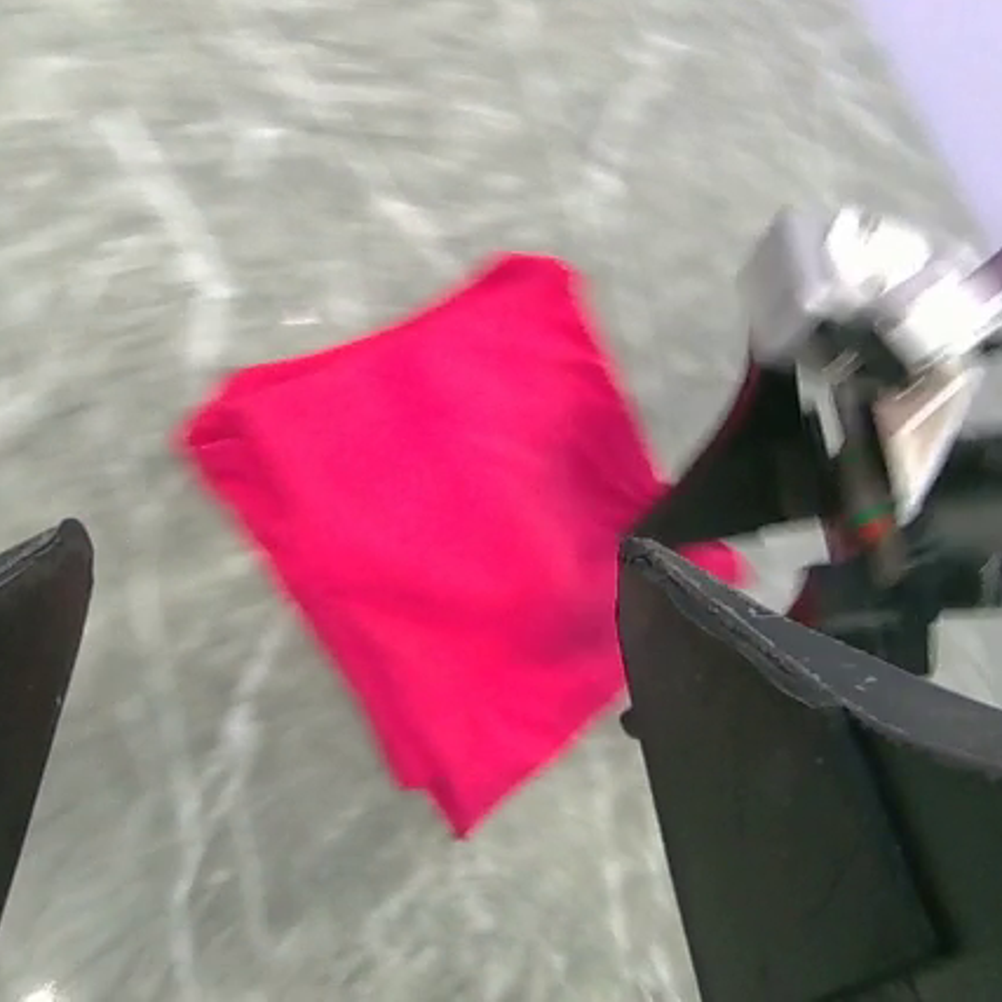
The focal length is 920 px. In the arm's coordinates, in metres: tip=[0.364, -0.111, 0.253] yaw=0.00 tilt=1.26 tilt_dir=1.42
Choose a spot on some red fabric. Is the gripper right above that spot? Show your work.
Red fabric: pixel (439, 479)
Going straight down, the gripper lands at: (107, 678)
Offset right in the picture ≈ 0.140 m
Offset up in the picture ≈ 0.099 m
Picture right, in the arm's axes = (cos(yaw), sin(yaw)) = (cos(0.00), sin(0.00)) = (1.000, 0.000)
Picture up, in the arm's axes = (-sin(yaw), cos(yaw)) = (0.000, 1.000)
Move = offset right × picture right + offset up × picture up = 0.140 × (1.000, 0.000) + 0.099 × (0.000, 1.000) = (0.140, 0.099) m
New position = tip + move = (0.364, -0.111) + (0.140, 0.099) = (0.504, -0.012) m
Distance to move = √(0.140² + 0.099²) = 0.171 m
Lined up (within 0.02 m)? 0.171 ≥ 0.02, so no
